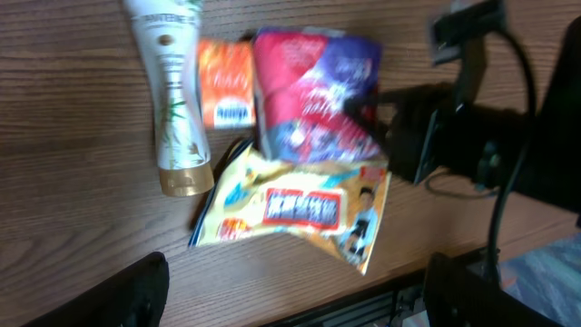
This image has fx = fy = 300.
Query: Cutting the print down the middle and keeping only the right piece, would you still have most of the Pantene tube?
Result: No.
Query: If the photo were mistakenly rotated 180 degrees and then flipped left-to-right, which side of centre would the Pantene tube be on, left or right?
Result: Left.
